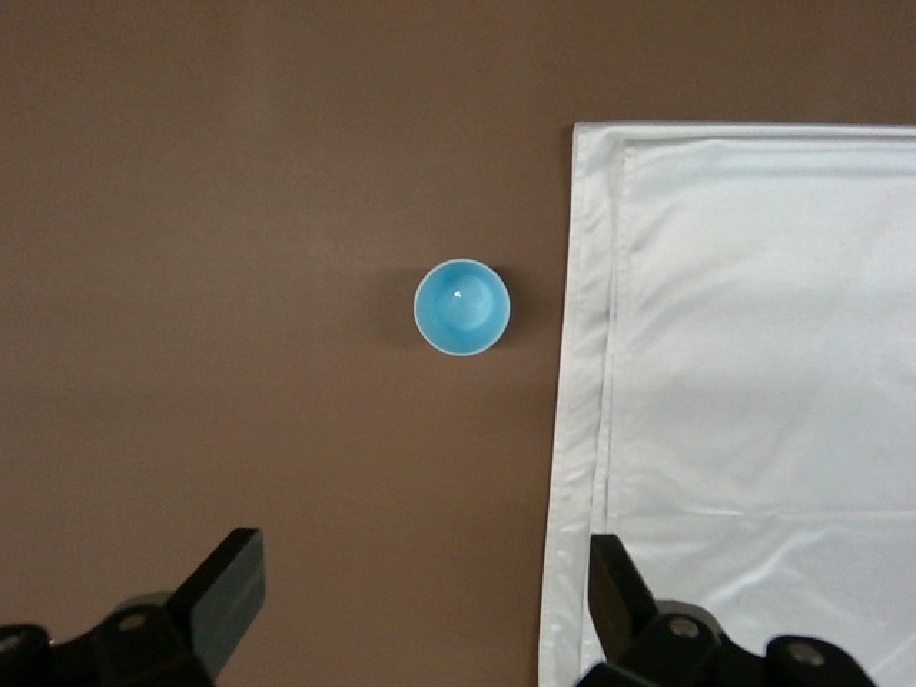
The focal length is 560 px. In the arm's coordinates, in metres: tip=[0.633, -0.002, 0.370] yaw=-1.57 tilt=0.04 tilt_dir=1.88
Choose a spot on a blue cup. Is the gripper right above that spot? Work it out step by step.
Blue cup: pixel (463, 296)
Going straight down, the gripper lands at: (468, 375)
Gap right in the picture ≈ -0.004 m
Gap up in the picture ≈ 0.074 m
Picture right, in the arm's axes = (cos(yaw), sin(yaw)) = (cos(-1.57), sin(-1.57)) = (0.001, -1.000)
Picture up, in the arm's axes = (-sin(yaw), cos(yaw)) = (1.000, 0.001)
Move = gap right · picture right + gap up · picture up = -0.004 · (0.001, -1.000) + 0.074 · (1.000, 0.001) = (0.074, 0.004) m
Goal = tip + move = (0.633, -0.002) + (0.074, 0.004) = (0.707, 0.002) m
Distance to move = √(0.074² + 0.004²) = 0.074 m
Lined up (within 0.02 m)? 0.074 ≥ 0.02, so no
